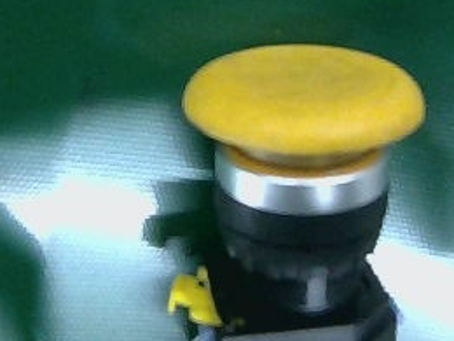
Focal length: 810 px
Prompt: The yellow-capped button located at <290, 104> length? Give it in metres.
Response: 0.040 m.

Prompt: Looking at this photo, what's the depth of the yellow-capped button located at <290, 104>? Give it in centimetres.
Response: Maybe 13.2 cm.

